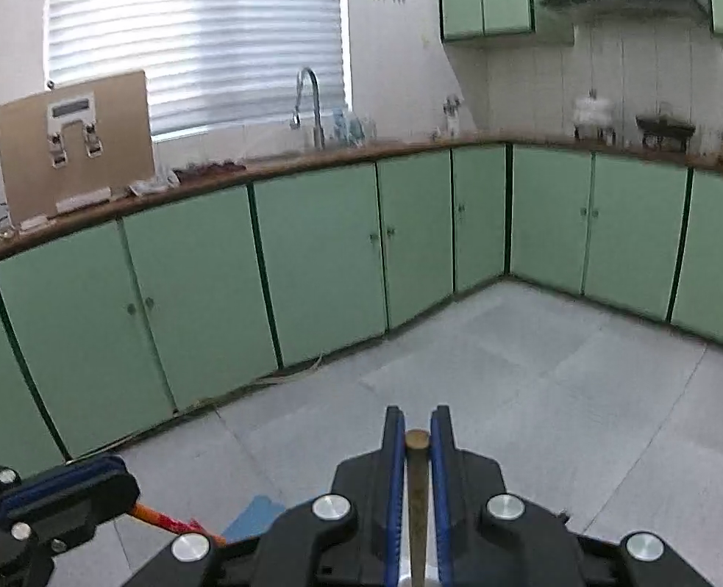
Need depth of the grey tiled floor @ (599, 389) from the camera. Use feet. 4.6 feet
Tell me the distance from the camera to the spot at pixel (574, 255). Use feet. 6.5 feet
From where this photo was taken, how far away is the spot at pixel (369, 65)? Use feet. 7.0 feet
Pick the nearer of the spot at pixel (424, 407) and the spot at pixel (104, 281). the spot at pixel (104, 281)
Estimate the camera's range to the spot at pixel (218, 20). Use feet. 5.3 feet
